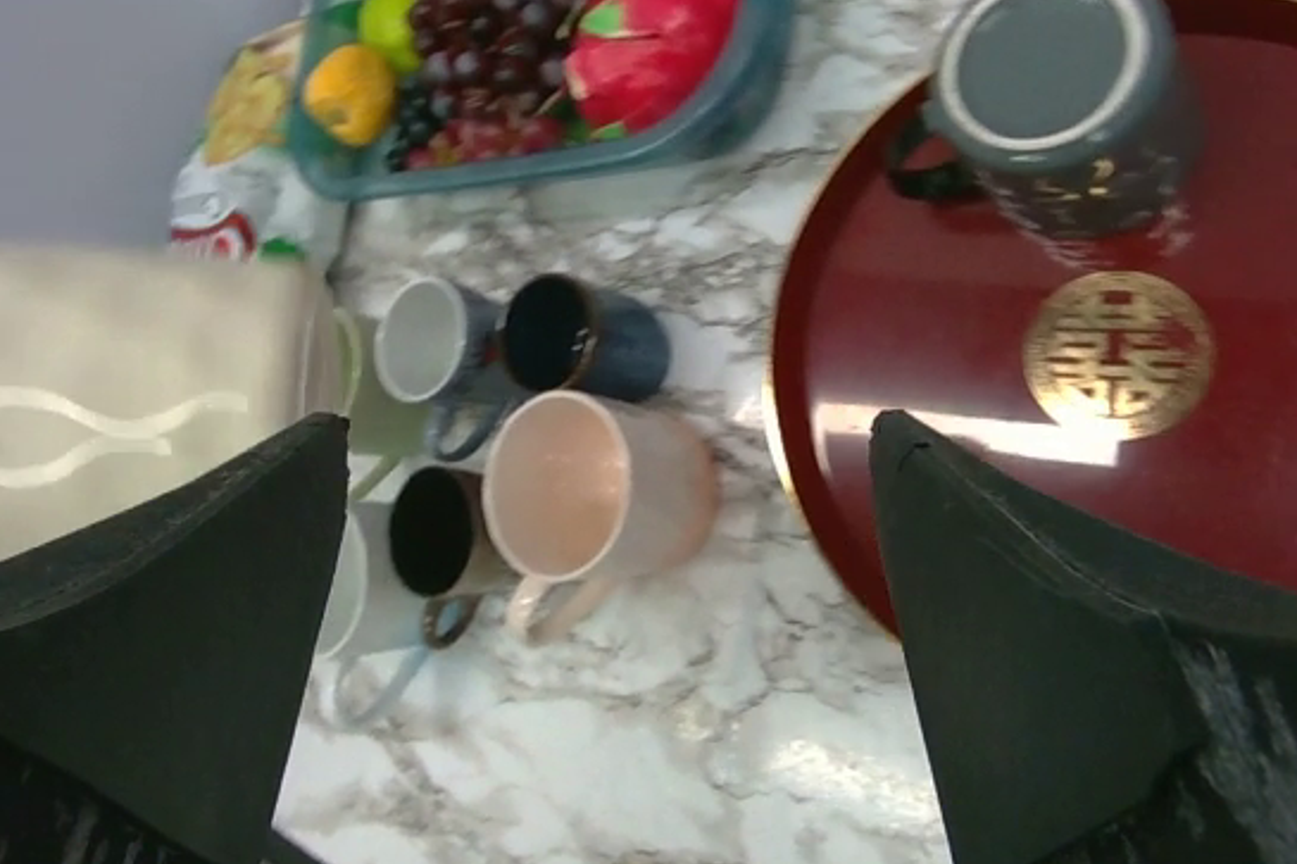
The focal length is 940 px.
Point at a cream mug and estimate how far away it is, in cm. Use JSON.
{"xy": [598, 486], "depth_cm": 49.6}
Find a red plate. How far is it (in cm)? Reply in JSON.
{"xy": [1264, 477], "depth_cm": 34.7}
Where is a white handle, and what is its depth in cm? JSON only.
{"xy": [567, 600], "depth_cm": 50.1}
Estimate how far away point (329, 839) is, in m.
0.599
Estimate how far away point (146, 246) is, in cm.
74.8
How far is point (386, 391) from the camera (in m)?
0.548
